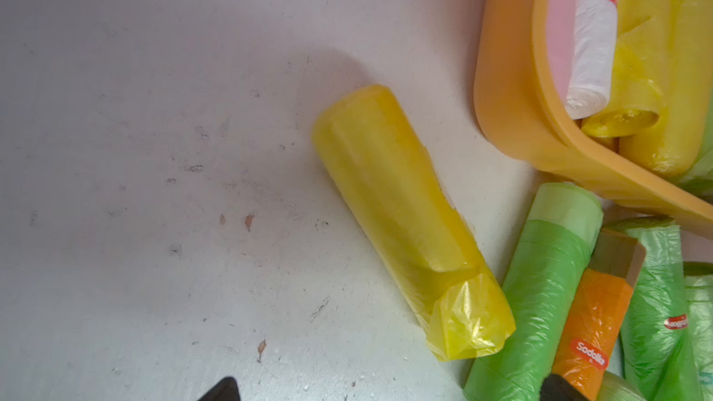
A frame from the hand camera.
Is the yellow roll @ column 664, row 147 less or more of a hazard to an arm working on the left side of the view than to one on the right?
less
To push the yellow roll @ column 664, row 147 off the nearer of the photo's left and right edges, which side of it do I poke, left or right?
left
